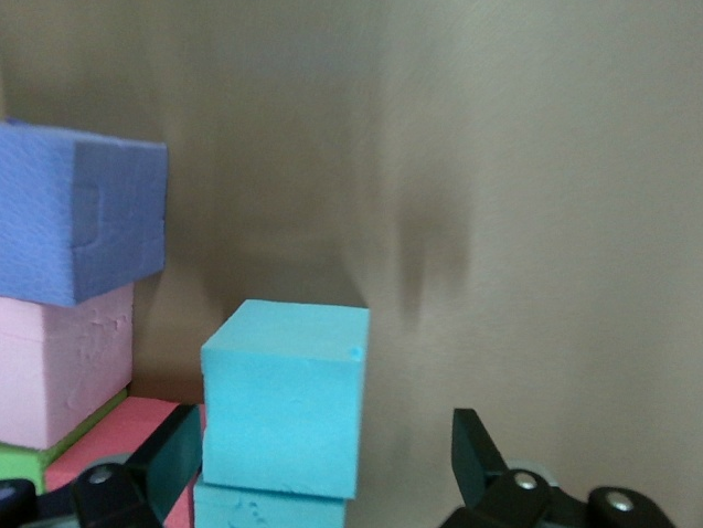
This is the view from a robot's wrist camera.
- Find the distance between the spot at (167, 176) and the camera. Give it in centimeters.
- 20.0 centimeters
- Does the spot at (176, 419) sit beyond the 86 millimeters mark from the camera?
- yes
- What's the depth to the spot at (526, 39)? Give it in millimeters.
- 176 millimeters
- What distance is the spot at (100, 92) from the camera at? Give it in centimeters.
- 19.4 centimeters
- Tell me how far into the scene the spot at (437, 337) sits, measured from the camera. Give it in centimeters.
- 20.7 centimeters
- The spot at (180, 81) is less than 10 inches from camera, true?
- yes
